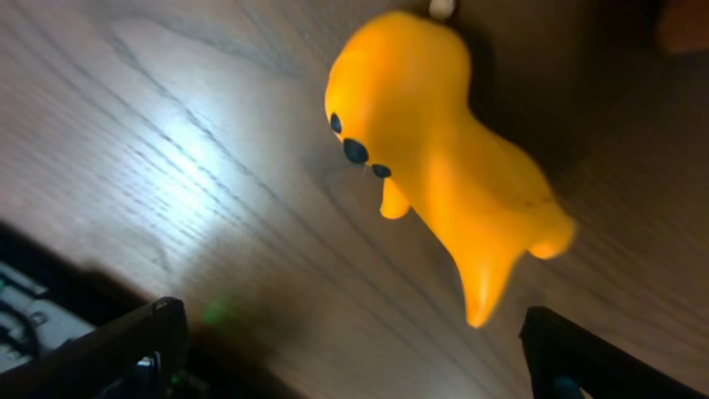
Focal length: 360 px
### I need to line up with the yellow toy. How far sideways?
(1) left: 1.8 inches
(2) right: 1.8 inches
(2) right: 1.8 inches

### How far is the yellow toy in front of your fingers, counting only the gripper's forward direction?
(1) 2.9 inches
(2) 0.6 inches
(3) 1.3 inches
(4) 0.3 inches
(1) 2.9 inches

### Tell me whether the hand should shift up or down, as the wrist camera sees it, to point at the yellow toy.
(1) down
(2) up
(2) up

